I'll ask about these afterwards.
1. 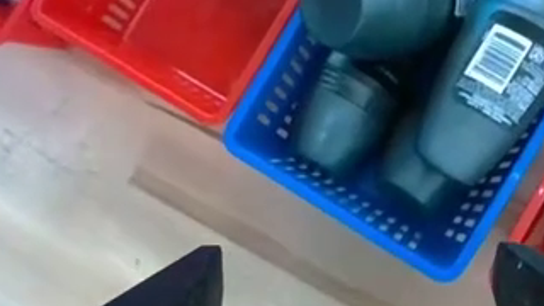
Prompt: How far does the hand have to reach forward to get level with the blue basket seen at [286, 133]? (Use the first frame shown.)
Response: around 15.6 cm

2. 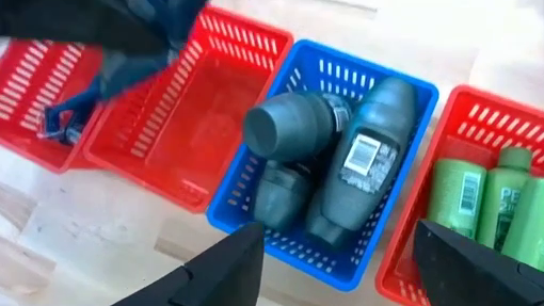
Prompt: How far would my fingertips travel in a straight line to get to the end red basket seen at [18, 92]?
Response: around 35.6 cm

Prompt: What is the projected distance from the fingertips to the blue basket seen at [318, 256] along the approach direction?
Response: around 12.8 cm

